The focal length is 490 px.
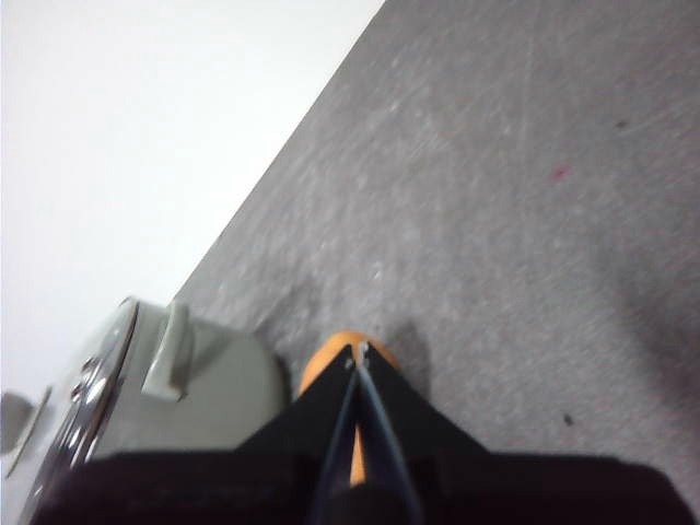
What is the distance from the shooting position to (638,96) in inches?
9.63

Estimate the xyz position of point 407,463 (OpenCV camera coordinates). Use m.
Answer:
(0.007, 0.030, 0.074)

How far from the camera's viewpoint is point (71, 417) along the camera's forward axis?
1.039 feet

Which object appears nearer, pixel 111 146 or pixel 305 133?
pixel 305 133

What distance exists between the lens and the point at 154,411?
1.029 ft

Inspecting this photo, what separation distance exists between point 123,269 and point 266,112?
45.5 centimetres

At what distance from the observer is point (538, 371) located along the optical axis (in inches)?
8.84

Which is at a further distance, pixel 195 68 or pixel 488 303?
pixel 195 68

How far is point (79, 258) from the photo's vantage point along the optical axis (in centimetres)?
95.7

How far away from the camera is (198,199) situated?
89.0 cm

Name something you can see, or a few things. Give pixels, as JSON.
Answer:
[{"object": "potato", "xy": [324, 365]}]

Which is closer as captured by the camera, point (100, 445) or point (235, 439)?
point (100, 445)

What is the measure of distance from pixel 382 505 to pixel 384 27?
654mm

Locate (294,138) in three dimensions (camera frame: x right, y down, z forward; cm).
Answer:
(-10.2, -19.5, 78.4)

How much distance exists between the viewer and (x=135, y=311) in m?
0.369

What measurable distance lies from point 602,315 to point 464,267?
99 millimetres

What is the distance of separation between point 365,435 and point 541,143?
23.0 centimetres

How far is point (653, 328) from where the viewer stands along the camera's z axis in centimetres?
19.0
